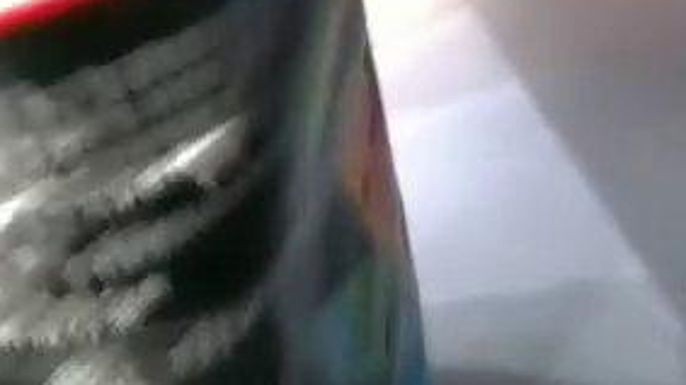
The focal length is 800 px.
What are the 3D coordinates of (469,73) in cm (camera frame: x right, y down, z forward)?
(3.9, -3.6, 25.0)

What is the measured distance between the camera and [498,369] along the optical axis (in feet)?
0.59

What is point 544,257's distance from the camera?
7.88 inches

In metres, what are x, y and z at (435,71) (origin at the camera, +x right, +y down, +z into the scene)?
(0.029, -0.037, 0.252)

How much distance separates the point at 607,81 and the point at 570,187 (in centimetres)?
4.6

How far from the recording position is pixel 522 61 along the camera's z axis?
0.827 ft

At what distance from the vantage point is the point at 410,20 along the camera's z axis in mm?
271

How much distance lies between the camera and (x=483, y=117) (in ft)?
0.77

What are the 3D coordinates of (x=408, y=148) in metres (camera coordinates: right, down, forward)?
(0.019, -0.012, 0.229)

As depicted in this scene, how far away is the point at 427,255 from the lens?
0.20m

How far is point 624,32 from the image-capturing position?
256 millimetres

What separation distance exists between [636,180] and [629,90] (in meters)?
0.04

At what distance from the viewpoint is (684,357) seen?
179 millimetres

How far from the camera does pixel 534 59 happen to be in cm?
25.2
